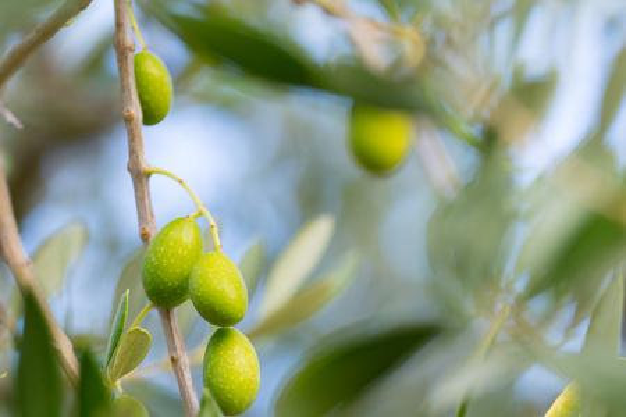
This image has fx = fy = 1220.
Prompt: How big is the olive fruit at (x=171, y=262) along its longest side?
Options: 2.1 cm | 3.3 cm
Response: 2.1 cm

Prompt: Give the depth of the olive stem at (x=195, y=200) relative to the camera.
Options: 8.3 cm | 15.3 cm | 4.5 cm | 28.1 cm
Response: 28.1 cm

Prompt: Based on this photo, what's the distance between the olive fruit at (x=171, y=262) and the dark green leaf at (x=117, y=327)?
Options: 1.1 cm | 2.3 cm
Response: 2.3 cm

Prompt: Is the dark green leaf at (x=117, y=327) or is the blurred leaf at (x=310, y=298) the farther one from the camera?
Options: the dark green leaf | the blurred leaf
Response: the blurred leaf

